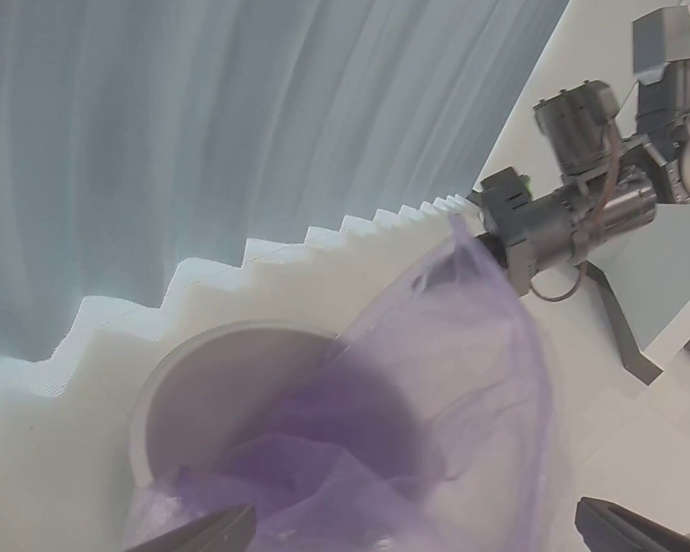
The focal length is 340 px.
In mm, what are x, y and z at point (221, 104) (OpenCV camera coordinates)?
(-222, -304, 583)

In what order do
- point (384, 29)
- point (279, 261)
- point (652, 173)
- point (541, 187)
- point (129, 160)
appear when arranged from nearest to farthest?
point (652, 173) → point (129, 160) → point (384, 29) → point (279, 261) → point (541, 187)

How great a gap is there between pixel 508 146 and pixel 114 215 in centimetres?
211.9

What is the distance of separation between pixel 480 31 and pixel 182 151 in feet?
3.471

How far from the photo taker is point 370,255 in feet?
3.490

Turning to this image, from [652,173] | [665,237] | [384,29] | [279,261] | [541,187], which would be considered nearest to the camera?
[652,173]

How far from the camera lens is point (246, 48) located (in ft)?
1.798

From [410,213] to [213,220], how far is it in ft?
3.208

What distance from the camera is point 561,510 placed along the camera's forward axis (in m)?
0.434

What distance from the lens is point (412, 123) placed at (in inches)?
41.39

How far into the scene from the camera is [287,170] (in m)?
0.772

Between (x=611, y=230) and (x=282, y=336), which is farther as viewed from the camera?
(x=282, y=336)

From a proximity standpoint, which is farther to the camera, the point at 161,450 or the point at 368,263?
the point at 368,263

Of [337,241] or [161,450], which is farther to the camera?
[337,241]

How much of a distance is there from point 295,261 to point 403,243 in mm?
464

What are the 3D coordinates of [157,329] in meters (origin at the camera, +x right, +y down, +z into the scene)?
(-0.335, 0.084, 0.577)

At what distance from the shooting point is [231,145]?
627 millimetres

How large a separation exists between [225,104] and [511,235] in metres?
0.551

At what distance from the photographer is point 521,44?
1374 millimetres

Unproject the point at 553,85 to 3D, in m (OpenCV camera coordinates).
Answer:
(1.182, -1.210, 1.726)

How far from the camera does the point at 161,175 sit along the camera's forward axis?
0.468m

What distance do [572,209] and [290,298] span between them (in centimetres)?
63.7

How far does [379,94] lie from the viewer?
83.3 cm
